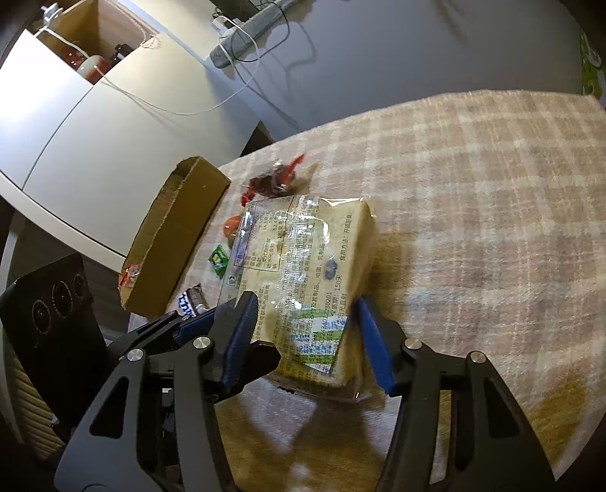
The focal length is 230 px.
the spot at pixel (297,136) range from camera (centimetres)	29.7
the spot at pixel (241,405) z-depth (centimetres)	15.2
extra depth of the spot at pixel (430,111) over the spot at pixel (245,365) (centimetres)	8.9
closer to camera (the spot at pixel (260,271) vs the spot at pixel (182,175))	spot at pixel (260,271)
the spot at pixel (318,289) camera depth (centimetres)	11.3
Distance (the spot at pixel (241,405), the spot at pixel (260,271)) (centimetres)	12.4
